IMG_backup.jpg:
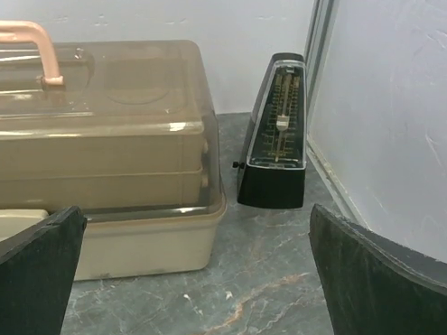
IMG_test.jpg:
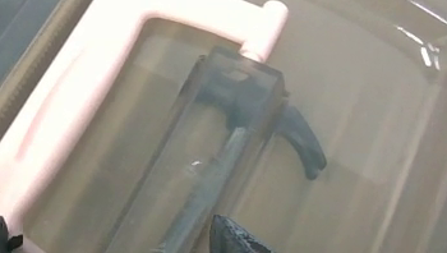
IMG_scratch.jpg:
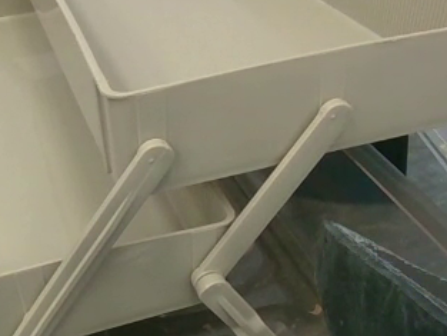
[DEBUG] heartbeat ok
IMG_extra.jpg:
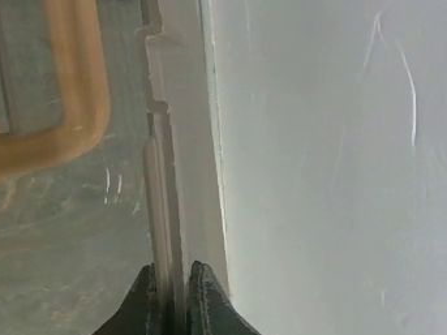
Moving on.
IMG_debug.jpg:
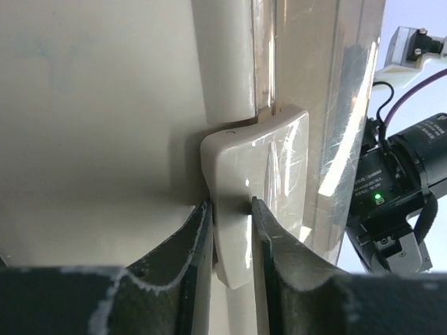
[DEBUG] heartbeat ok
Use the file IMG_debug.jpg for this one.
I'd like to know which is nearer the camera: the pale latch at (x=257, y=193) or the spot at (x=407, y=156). The pale latch at (x=257, y=193).
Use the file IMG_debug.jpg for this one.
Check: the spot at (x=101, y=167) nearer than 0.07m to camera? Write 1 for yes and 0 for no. 0
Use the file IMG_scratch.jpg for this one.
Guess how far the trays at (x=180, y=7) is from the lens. 0.374m.
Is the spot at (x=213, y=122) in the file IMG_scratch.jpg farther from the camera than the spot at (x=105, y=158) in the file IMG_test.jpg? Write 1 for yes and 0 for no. 1
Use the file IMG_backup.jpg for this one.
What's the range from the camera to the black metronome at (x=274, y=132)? 0.496m.
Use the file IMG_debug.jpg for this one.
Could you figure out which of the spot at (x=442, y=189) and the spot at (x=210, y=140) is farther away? The spot at (x=442, y=189).
